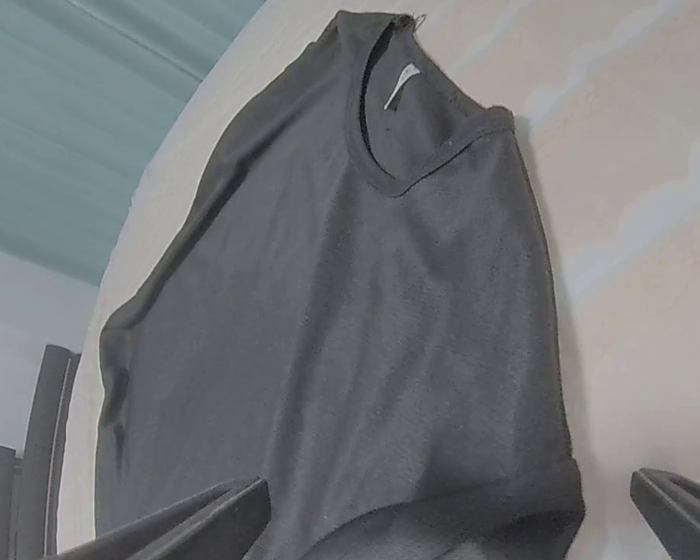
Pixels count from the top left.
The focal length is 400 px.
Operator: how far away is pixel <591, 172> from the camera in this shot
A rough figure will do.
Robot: Roughly 12cm
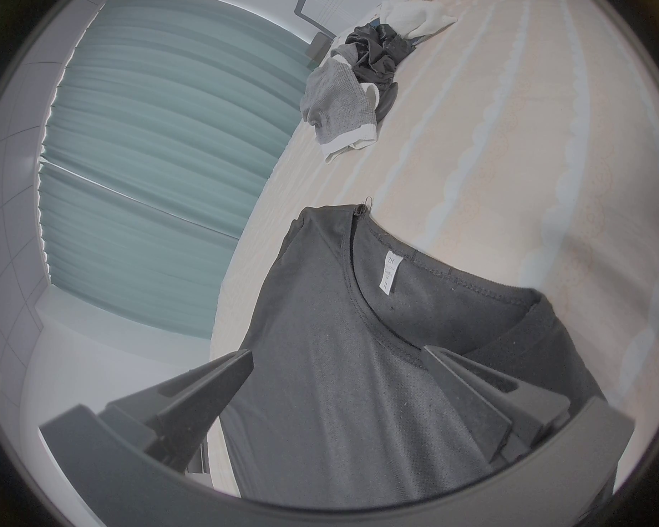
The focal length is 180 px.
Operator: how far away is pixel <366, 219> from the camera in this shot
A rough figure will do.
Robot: Roughly 19cm
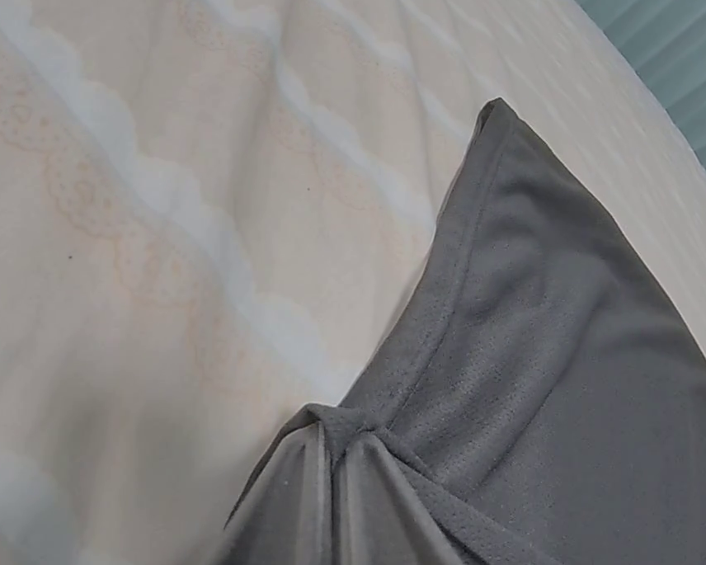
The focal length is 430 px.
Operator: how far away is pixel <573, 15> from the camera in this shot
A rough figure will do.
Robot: Roughly 72cm
